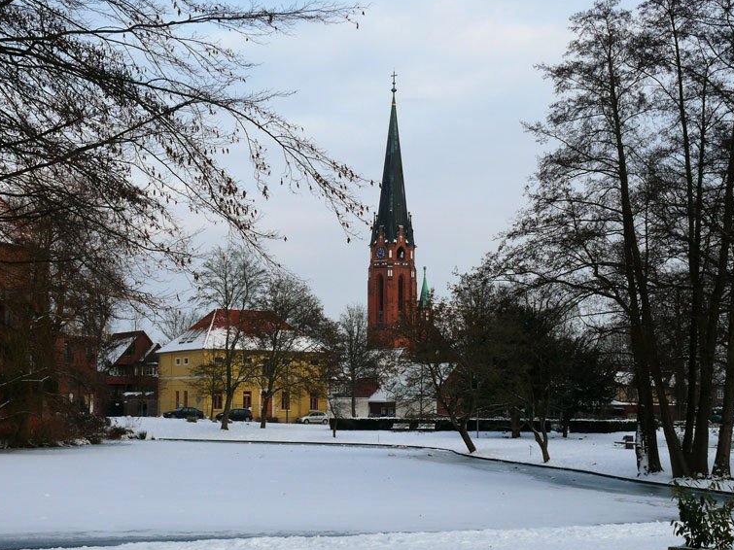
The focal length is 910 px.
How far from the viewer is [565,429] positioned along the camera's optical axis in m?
58.6

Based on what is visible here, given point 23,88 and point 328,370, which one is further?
point 328,370

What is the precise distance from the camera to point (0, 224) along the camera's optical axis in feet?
28.0

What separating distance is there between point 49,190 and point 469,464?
3043cm

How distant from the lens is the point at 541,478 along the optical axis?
95.9 feet

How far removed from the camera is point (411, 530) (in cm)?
1555

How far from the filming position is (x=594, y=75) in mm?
28659

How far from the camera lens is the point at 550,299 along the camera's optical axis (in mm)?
27698

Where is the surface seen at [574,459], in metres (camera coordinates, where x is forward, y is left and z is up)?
(38.18, -8.66, -7.70)

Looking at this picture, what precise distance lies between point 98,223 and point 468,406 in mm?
39249

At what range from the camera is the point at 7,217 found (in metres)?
7.98

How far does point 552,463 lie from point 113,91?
32230 mm

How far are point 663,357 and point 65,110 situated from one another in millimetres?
25483

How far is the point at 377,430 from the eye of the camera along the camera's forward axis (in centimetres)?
6889

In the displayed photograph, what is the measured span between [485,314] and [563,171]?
16.8 metres

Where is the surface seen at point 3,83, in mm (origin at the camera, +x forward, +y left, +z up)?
(7432, 2974, 1570)

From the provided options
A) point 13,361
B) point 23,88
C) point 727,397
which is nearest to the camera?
point 23,88

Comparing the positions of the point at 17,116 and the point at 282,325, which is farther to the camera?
the point at 282,325

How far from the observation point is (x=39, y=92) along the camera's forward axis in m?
7.55

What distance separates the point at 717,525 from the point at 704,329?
1864 centimetres

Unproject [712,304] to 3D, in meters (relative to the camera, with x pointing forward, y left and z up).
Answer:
(25.51, -9.64, -0.83)

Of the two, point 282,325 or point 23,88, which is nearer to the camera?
point 23,88

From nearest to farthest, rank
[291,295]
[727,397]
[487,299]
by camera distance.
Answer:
[727,397] < [487,299] < [291,295]
